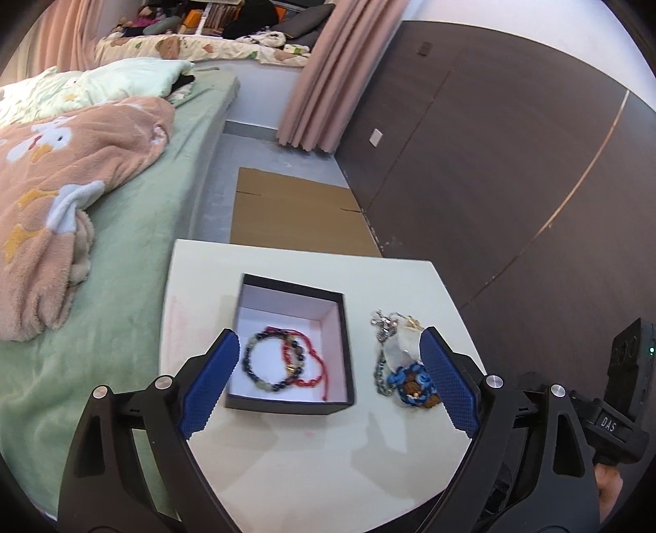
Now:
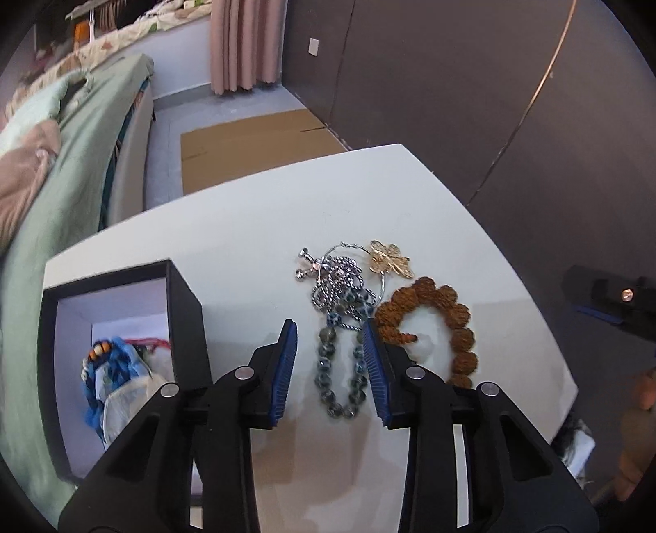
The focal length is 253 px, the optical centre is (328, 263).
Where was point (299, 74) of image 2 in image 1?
[352, 154]
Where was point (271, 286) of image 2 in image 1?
[359, 323]
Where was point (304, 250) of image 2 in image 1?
[379, 310]
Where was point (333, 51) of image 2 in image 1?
[392, 149]
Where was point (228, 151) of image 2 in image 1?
[278, 202]
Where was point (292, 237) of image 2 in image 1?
[371, 301]
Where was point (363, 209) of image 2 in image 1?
[406, 297]
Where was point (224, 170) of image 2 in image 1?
[272, 218]
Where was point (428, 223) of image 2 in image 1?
[436, 315]
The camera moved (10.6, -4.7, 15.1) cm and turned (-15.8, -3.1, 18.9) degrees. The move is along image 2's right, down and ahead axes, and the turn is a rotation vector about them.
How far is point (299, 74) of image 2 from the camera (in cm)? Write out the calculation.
Same point in image 1: (352, 154)
Lens distortion: too large to triangulate
Depth by eye ≈ 112.3 cm
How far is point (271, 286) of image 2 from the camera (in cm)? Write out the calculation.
Same point in image 1: (359, 323)
Lens distortion: small
Without the rotation = (359, 323) rotated by (15.8, 3.1, -18.9) degrees = (378, 238)
Disparity in x = 378 - 271 = 107 px
Pixels from centre = 378 - 328 = 50 px
Depth = (focal length × move right - pixels from centre × move ahead) / disparity = (253 × 10.6 - 50 × 15.1) / 107 = (2681.8 - 755) / 107 = 1926.8 / 107 = 18.0 cm
